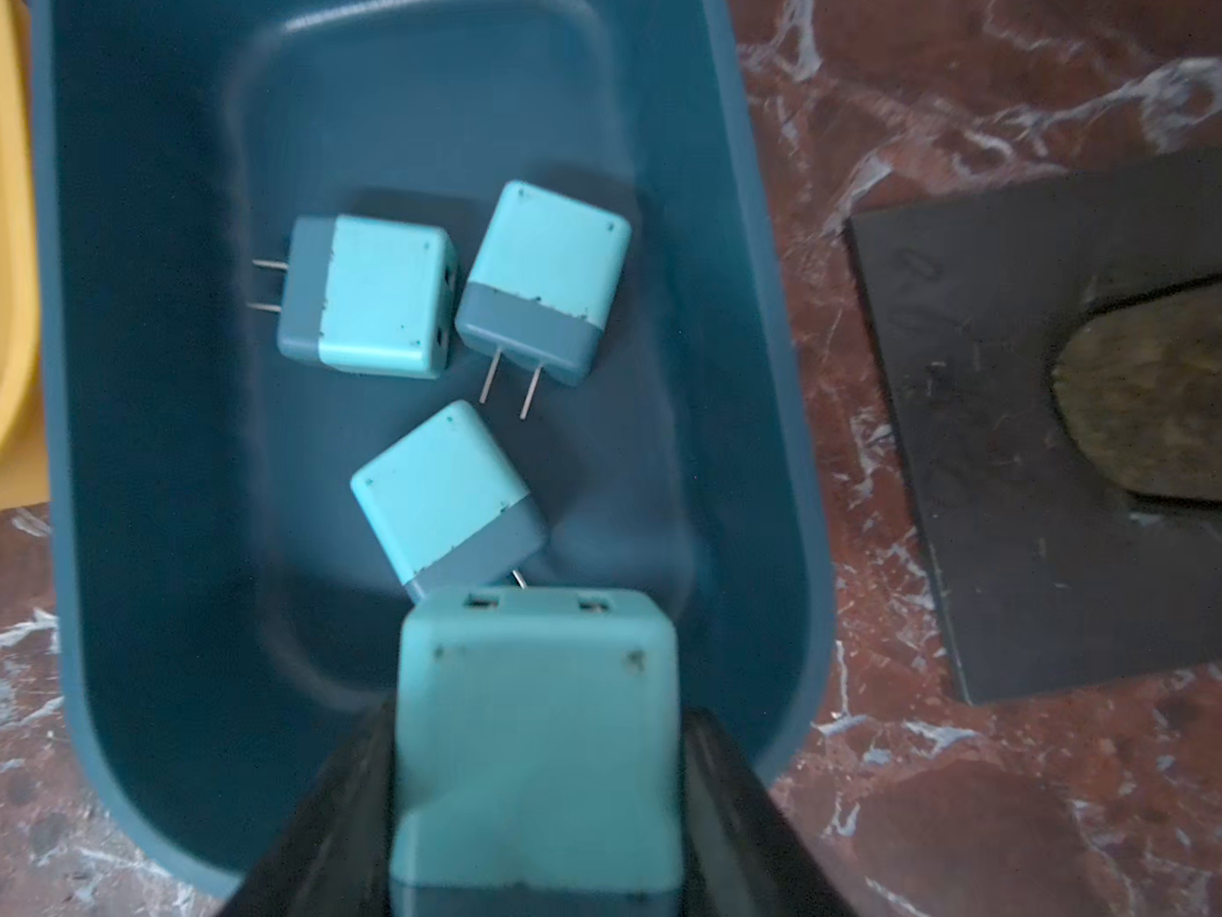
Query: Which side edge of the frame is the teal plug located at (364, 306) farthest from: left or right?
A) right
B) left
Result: A)
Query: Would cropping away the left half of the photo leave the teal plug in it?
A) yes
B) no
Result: B)
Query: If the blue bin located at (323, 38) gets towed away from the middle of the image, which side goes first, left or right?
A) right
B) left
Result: B)
